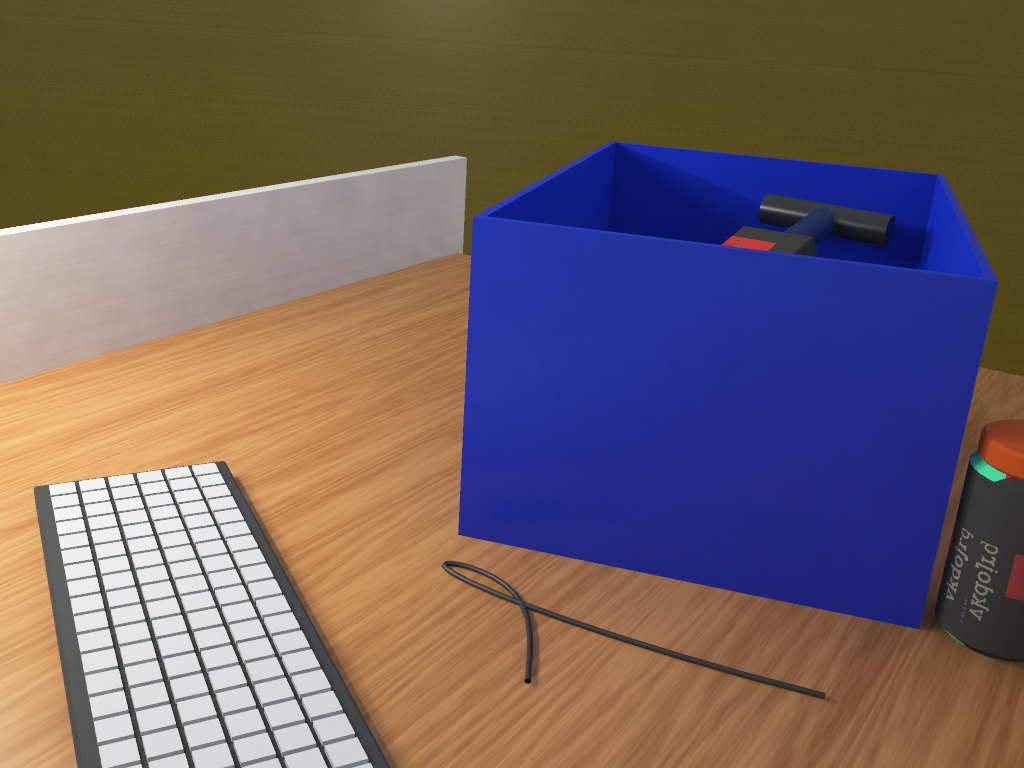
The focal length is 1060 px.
Q: How far into the scene is the keyboard at (187, 631), counting from the camera? (Unit: cm)
A: 58.0
Q: For this image, determine the depth of point (302, 347). (Unit: cm)
A: 106.9
Q: Distance, the keyboard at (187, 631) to point (484, 52)? (Unit: cm)
A: 260.5
Q: Is the separation between point (806, 485) and the camera under 100 centimeters? (yes/no)
A: Yes.
